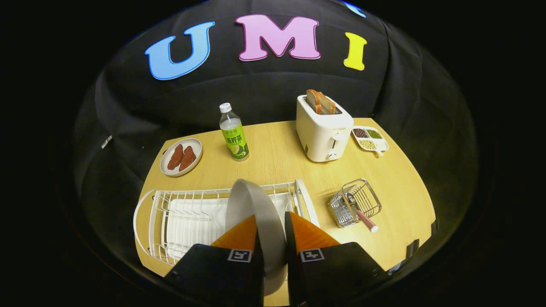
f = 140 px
1. Depth check: which is nearer the camera, the surface at <260, 248> or the surface at <378, 151>?
the surface at <260, 248>
2. Depth check: which is nearer the camera, the surface at <294, 56> or the surface at <241, 227>?
the surface at <241, 227>
3. Depth check: which is nearer the camera, the surface at <174, 210> or the surface at <251, 107>?
the surface at <174, 210>
4. Tell me the distance from the viewpoint to the surface at <270, 135>. A rough figure will do.
54 cm
5. Kindly provide the distance between the surface at <270, 135> and the surface at <251, 107>. A rough figure will do.
18 cm
